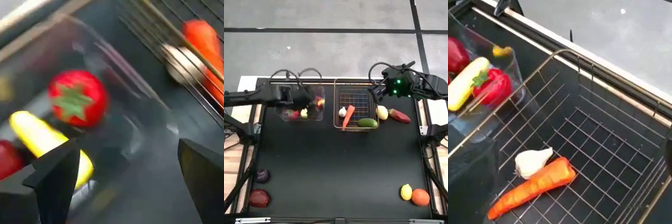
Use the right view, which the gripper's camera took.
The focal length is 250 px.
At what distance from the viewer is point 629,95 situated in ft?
1.46

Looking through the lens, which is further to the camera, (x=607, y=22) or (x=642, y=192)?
(x=607, y=22)

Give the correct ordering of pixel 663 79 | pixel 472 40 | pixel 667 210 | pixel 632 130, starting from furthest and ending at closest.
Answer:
pixel 663 79 → pixel 472 40 → pixel 632 130 → pixel 667 210

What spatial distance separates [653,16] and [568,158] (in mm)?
1598

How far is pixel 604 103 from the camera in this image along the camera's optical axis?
44.9 cm

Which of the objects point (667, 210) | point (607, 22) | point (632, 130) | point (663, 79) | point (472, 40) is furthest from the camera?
point (607, 22)

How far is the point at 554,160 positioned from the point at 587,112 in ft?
0.34

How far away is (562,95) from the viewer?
47.2 centimetres

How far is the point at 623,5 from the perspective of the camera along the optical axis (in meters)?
1.78

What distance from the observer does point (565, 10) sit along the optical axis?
184.9cm

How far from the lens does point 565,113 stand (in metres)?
0.45

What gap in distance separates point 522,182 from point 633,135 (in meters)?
0.20

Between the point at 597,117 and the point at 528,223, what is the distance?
20.5cm

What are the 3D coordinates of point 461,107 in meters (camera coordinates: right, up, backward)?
(-0.195, 0.009, -0.488)

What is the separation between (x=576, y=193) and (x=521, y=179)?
93 mm

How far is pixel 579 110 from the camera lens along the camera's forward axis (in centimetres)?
44.9

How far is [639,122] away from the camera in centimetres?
42.3

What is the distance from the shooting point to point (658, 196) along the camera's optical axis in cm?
25.7

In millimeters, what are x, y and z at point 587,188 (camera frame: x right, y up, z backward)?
(42, -118, -381)

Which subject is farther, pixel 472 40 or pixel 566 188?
pixel 472 40

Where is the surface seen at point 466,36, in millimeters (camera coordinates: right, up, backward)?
(-198, 160, -521)

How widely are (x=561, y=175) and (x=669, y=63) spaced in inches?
53.58

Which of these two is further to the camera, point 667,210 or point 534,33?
point 534,33
